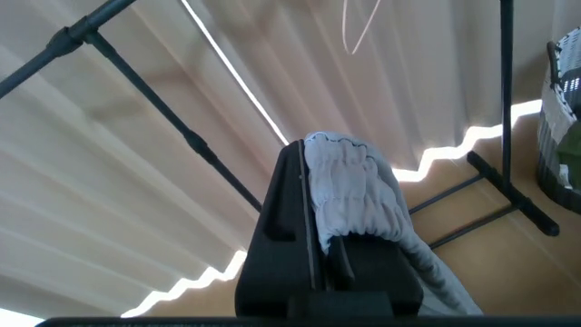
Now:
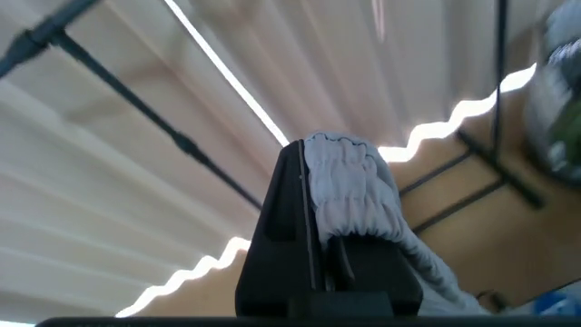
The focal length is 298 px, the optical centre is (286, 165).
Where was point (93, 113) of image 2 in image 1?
[114, 111]
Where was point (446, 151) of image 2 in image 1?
[456, 173]
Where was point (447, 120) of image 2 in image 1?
[458, 144]
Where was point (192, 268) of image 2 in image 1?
[195, 278]
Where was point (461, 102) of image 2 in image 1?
[471, 127]
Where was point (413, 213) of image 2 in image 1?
[420, 234]
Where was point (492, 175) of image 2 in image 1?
[502, 200]
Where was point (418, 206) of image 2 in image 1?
[426, 227]
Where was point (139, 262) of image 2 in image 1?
[143, 264]
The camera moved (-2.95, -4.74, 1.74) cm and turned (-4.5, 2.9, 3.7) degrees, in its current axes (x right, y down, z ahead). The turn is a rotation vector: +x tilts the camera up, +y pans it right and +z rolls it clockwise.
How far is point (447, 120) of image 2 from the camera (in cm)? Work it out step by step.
In image 1: (458, 144)
Lens distortion: small
Without the rotation = (458, 144) rotated by (4.5, -2.9, -3.7) degrees = (438, 111)
Disparity in x = 438 − 447 = -9 px, too small to triangulate
Estimated depth ≈ 125.1 cm
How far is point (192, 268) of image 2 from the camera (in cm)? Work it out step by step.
In image 1: (195, 278)
Lens distortion: small
Without the rotation = (195, 278) rotated by (4.5, -2.9, -3.7) degrees = (188, 260)
Disparity in y = 260 − 268 = -8 px, too small to triangulate
Estimated depth ≈ 153.3 cm
